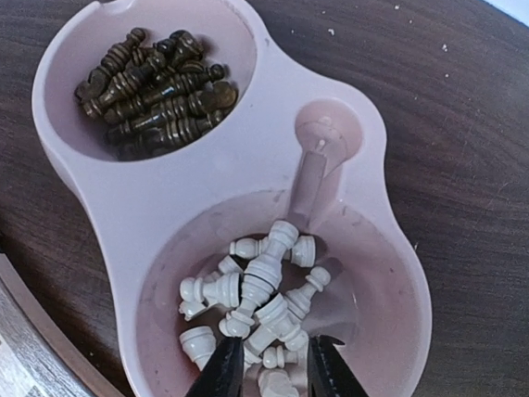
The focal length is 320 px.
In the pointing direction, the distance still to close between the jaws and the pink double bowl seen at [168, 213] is 4.7 cm.
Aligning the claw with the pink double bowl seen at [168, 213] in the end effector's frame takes 4.4 cm to the left and 2.6 cm up.
